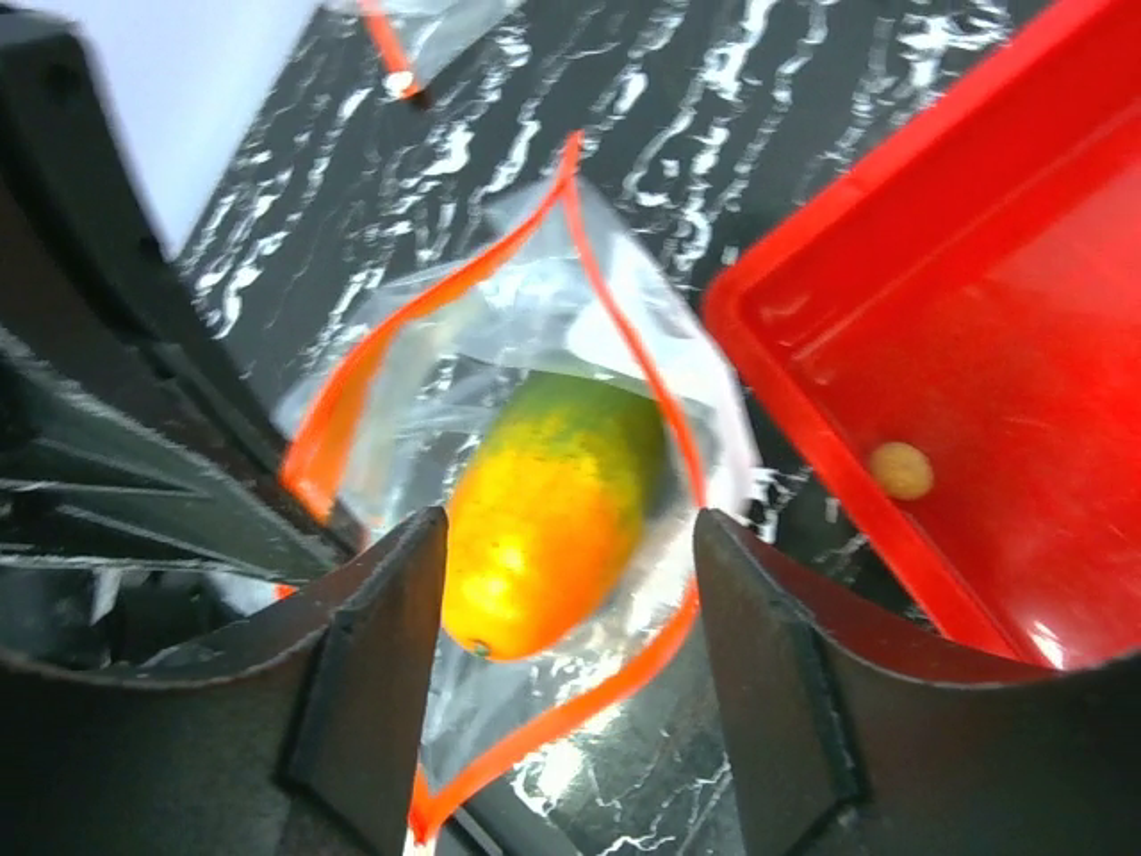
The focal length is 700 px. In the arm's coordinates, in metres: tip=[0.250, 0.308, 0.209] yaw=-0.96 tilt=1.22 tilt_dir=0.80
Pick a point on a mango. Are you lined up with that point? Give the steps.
Mango: pixel (544, 509)
Going straight down, the gripper lands at: (770, 594)
Offset right in the image ~ -0.045 m
Offset up in the image ~ 0.021 m
Image right, in the arm's axes = (cos(yaw), sin(yaw)) = (cos(-0.96), sin(-0.96)) = (0.574, -0.819)
Image up, in the arm's axes = (-sin(yaw), cos(yaw)) = (0.819, 0.574)
Move = offset right * image right + offset up * image up = -0.045 * (0.574, -0.819) + 0.021 * (0.819, 0.574) = (-0.009, 0.049) m
Target = tip + move = (0.250, 0.308) + (-0.009, 0.049) = (0.241, 0.357) m
Distance to move = sqrt((-0.009)**2 + 0.049**2) = 0.050 m
Lined up (within 0.02 m)? 0.050 >= 0.02, so no
